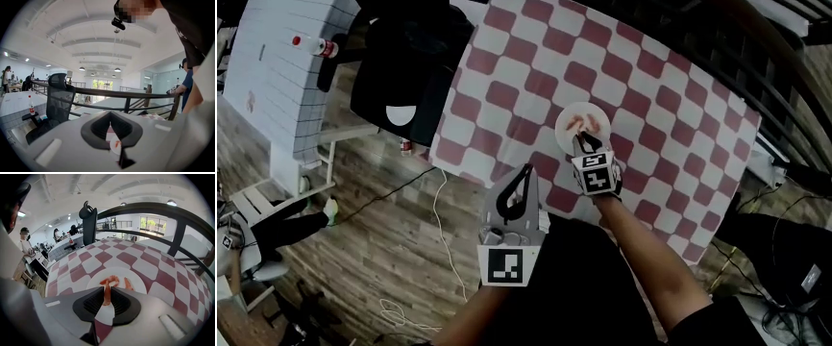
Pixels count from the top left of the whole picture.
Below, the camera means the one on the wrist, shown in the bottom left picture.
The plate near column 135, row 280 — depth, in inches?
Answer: 4.8
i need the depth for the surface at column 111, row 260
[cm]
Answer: 21.5
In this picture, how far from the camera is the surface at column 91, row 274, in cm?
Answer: 17.5
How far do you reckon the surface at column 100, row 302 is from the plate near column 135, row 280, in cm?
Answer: 10.3
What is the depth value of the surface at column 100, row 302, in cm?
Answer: 8.1
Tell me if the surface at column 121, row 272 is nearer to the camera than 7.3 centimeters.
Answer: no
